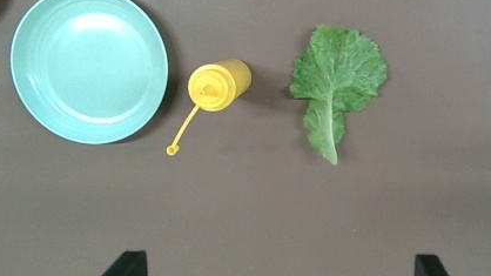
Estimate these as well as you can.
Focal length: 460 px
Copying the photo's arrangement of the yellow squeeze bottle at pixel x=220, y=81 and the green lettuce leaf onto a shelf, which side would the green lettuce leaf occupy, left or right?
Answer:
Right
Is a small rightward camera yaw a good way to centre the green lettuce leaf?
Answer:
Yes
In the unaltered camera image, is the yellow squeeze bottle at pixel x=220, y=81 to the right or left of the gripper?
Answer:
Left
